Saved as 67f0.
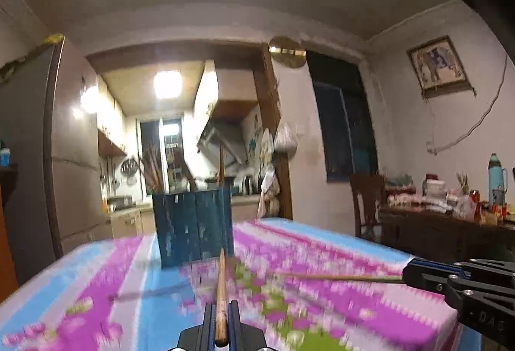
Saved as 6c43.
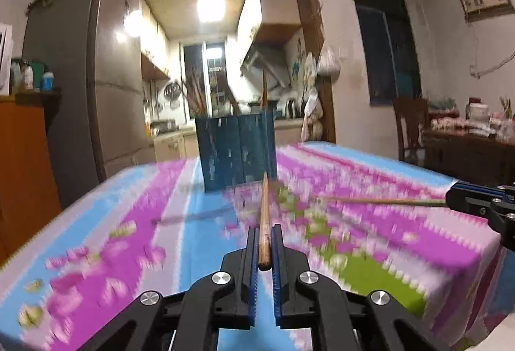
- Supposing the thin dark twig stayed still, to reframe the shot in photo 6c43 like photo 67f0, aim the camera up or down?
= up
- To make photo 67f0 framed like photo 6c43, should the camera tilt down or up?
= down
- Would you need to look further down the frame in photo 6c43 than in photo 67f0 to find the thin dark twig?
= no
